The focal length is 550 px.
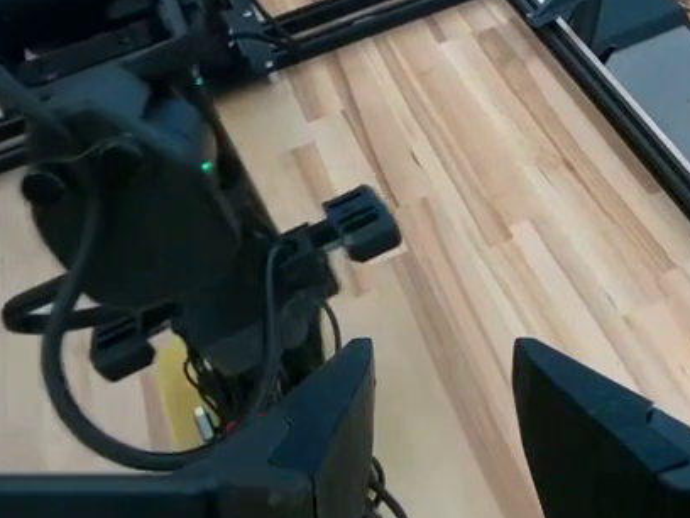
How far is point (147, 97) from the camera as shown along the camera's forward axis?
21.1 cm

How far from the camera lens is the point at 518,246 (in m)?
0.513

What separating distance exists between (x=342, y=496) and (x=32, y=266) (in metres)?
0.631

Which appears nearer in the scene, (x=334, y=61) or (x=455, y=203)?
(x=455, y=203)

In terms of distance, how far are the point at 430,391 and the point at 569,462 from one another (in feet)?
1.293

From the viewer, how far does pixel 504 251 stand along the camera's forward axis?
0.513 m

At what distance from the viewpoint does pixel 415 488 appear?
0.426 m

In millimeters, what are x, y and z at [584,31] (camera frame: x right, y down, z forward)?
(299, -284, 666)

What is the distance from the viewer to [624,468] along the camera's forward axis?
0.204 ft

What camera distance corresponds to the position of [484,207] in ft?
1.775

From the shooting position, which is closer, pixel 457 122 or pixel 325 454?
pixel 325 454

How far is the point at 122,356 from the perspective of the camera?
1.000 ft

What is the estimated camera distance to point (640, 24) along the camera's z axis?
69.98 inches

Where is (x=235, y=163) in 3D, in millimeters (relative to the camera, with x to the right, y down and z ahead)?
(-55, -49, 293)

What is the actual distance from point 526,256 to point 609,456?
462 mm

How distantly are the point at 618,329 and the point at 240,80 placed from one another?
0.511 meters

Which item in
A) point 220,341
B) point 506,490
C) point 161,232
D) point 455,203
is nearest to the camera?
point 161,232

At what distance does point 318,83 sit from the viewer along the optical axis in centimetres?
67.2

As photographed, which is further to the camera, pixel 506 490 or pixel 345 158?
pixel 345 158

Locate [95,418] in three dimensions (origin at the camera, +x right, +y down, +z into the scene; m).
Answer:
(-0.219, 0.141, 0.509)

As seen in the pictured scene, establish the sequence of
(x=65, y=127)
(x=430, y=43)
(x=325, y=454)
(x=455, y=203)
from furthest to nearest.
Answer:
(x=430, y=43) → (x=455, y=203) → (x=65, y=127) → (x=325, y=454)

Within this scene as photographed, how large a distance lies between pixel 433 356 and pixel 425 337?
19 millimetres

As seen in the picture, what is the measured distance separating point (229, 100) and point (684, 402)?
0.577 metres
